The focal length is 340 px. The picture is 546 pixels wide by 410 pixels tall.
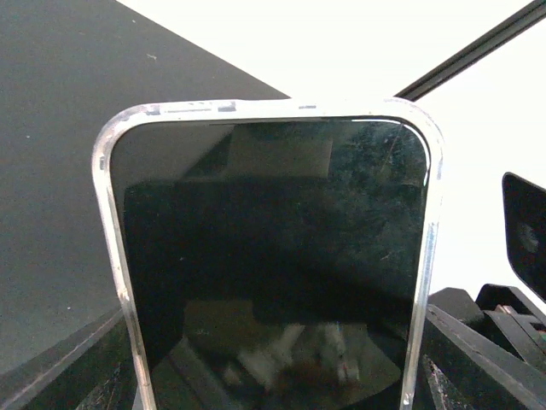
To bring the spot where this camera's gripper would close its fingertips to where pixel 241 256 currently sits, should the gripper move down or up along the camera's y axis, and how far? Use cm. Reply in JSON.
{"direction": "up", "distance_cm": 2.1}

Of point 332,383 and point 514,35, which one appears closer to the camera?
point 332,383

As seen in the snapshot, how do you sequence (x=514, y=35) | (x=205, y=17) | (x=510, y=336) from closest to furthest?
(x=510, y=336) < (x=205, y=17) < (x=514, y=35)

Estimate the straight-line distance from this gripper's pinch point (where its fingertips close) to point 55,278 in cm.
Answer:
23.5

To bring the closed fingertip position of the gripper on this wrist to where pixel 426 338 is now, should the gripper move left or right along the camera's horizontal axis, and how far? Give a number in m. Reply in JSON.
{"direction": "right", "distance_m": 0.037}

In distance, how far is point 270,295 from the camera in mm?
82

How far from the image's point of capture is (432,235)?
0.07 metres

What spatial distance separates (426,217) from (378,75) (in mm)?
696

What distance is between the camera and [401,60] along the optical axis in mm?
662

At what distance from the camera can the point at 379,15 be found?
0.56m

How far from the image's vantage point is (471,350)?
0.07 metres

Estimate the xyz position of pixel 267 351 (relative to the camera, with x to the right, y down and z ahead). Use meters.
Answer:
(-0.002, 0.037, 0.086)

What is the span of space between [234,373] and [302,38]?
1.901 ft

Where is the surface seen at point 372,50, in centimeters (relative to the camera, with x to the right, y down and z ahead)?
(18.4, -29.2, 62.2)

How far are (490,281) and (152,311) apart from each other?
2.225 ft

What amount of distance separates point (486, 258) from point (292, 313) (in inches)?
25.91

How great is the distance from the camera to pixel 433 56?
67.2cm

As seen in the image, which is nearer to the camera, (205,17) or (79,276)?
(79,276)

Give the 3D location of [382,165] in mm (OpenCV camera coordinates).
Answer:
(23, -9, 72)

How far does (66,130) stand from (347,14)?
45.6 centimetres

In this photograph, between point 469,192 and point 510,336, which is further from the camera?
point 469,192

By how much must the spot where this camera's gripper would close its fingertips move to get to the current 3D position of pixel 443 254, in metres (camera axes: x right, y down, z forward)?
(0.336, 0.062, 0.567)

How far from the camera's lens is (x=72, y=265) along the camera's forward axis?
269mm

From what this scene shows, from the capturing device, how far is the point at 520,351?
0.377ft

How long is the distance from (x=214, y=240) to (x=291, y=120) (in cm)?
3.3

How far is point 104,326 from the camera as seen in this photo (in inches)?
3.02

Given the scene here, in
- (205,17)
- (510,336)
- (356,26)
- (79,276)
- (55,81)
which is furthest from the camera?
(356,26)
